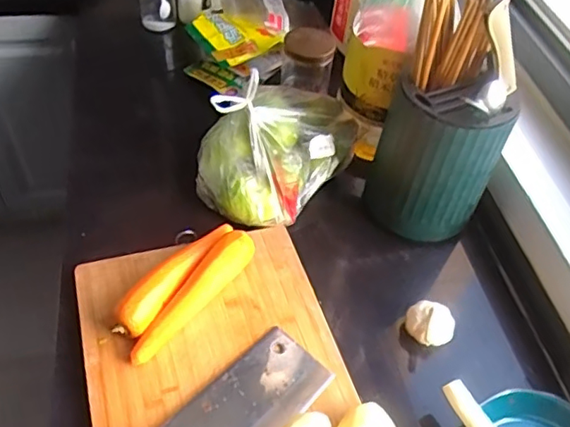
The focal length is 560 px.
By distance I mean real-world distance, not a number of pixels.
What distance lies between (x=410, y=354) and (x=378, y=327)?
2.00 inches

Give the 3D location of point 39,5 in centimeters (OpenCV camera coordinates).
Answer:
(-45.3, -38.5, 104.2)

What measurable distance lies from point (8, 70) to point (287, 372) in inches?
33.96

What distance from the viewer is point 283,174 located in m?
0.724

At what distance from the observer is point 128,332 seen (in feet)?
1.955

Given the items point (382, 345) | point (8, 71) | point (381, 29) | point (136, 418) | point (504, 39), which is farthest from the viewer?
point (8, 71)

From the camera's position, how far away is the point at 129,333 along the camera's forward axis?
23.51 inches

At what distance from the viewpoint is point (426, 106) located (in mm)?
643

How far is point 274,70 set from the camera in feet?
3.192

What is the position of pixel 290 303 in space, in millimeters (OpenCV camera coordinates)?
(6, 107, 672)

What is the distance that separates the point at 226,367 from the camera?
609 mm

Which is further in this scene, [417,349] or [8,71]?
[8,71]

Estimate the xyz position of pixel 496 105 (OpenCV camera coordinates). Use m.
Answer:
(0.243, -0.124, 0.646)

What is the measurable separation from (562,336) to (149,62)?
0.798 meters

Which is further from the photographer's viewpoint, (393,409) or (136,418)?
(393,409)

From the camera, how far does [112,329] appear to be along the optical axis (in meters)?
0.610

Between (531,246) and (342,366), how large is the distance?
0.285 meters

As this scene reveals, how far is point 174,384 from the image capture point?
592 millimetres

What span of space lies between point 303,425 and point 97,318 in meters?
0.256

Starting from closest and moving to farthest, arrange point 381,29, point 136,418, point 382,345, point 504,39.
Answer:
1. point 136,418
2. point 504,39
3. point 382,345
4. point 381,29

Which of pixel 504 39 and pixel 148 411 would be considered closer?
pixel 148 411

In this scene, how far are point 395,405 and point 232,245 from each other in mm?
268

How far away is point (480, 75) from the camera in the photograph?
2.290 feet
